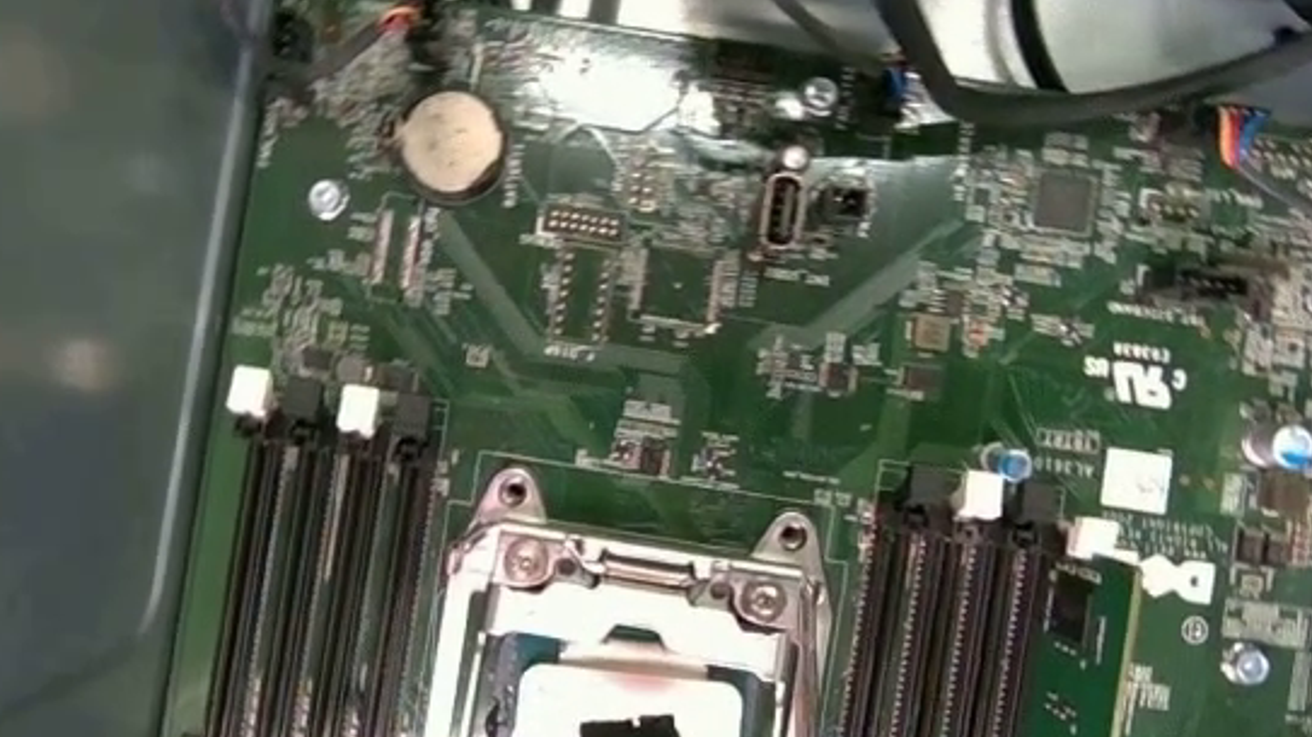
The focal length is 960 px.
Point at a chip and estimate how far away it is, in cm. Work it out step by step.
Position in the image: (1061, 194)
Edges: (1059, 231), (1069, 172)
Size in the image = √((1069 - 1059)² + (231 - 172)²) = 60 px
Physical size ≈ 1.2 cm
Distance = focal length × physical size / size in the image = 960 × 1.2 / 60 = 19.2 cm
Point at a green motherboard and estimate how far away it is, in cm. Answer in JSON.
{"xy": [713, 288], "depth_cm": 19.2}
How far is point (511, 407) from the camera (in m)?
0.192
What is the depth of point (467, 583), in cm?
18.9
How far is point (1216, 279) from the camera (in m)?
0.182
